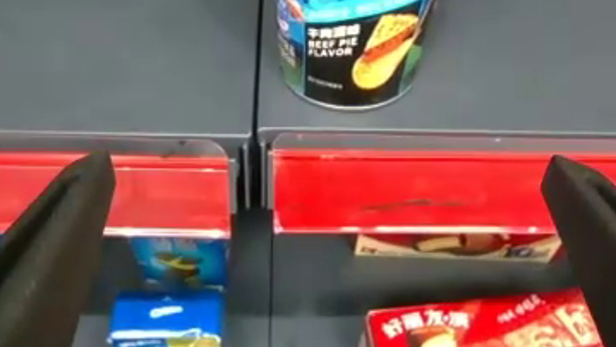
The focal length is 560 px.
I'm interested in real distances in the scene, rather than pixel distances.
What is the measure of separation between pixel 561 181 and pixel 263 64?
0.183 metres

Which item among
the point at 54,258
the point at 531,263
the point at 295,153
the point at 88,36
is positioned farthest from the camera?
the point at 531,263

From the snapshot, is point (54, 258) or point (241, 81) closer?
point (54, 258)

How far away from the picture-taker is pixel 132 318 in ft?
1.599

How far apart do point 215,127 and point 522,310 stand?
0.393 meters

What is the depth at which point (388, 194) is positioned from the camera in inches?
9.91

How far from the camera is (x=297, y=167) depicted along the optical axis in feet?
0.804

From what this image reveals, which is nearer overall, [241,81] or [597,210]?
[597,210]

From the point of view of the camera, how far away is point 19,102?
25.8 centimetres

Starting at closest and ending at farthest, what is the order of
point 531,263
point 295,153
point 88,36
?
1. point 295,153
2. point 88,36
3. point 531,263

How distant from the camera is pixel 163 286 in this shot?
583 mm

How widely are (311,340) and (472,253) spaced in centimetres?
20.8

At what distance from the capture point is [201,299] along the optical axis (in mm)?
507

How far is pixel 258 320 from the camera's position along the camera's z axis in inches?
23.67

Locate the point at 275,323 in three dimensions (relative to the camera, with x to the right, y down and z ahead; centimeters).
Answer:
(-3.6, 16.3, 59.9)

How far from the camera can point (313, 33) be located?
22.8cm

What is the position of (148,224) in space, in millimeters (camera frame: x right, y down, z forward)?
(-74, 24, 255)

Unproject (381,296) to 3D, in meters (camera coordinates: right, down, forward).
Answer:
(0.081, 0.137, 0.620)

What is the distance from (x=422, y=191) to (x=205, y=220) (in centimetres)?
9.9

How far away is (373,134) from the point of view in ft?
0.818

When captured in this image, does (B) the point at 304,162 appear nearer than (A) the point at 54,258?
No

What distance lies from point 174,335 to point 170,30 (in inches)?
11.51

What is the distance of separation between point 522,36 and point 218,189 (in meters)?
0.172
